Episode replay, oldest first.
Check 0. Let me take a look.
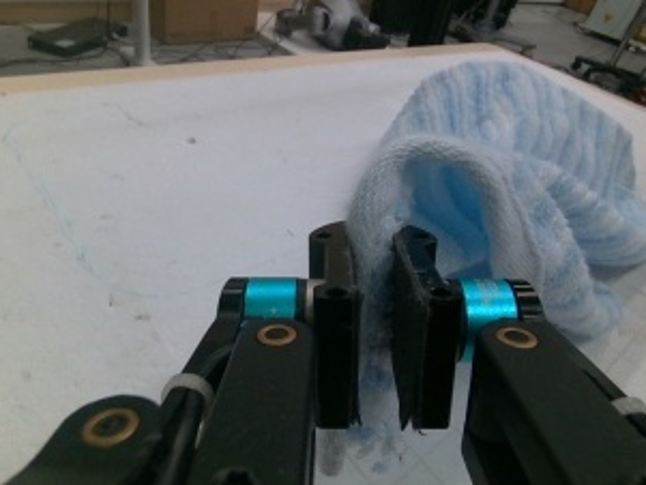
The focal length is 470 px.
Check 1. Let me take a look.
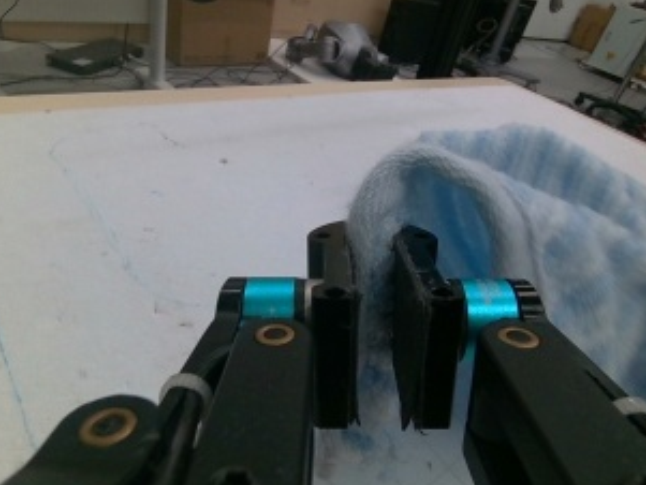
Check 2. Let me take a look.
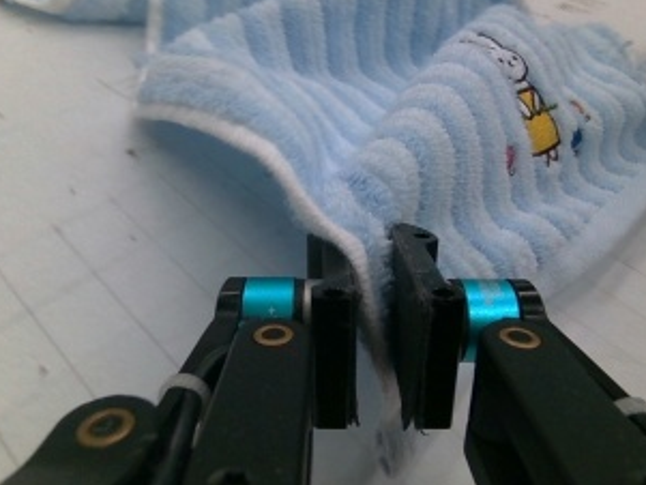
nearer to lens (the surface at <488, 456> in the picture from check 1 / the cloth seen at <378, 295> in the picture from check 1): The surface at <488, 456> in the picture from check 1.
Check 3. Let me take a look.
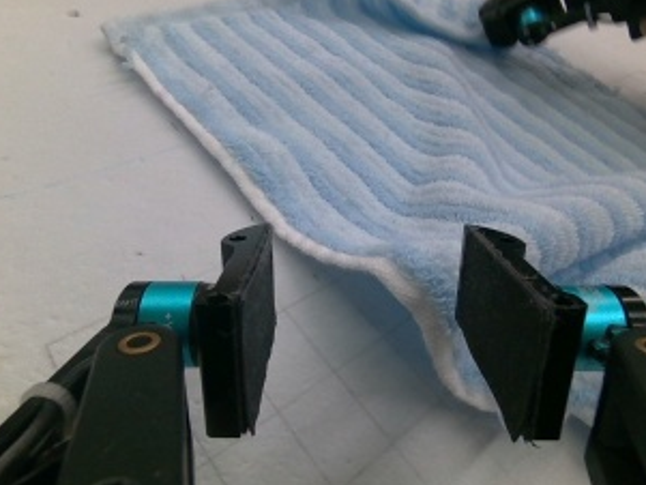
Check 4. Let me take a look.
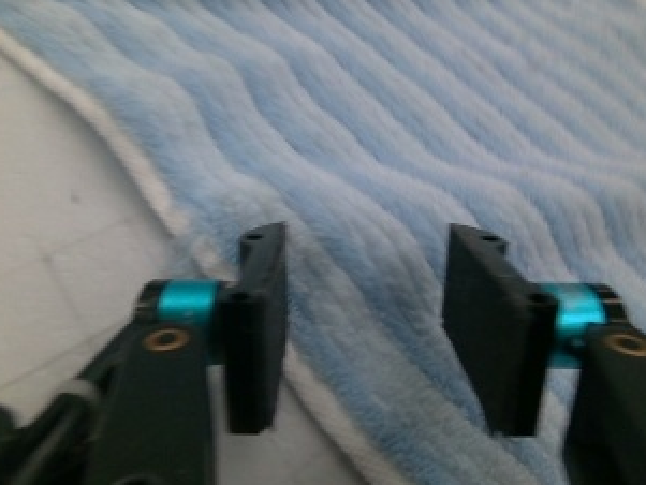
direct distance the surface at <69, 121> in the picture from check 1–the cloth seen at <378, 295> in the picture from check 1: 11.2 inches.
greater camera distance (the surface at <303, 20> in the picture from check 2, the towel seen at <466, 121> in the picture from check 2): The surface at <303, 20> in the picture from check 2.
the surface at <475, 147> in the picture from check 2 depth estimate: 5.9 inches.
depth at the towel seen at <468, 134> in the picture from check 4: 6.3 inches.
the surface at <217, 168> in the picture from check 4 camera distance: 5.2 inches.
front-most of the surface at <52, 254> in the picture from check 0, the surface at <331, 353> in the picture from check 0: The surface at <331, 353> in the picture from check 0.
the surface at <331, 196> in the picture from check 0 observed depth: 10.6 inches.
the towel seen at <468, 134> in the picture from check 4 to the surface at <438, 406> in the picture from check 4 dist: 3.7 inches.
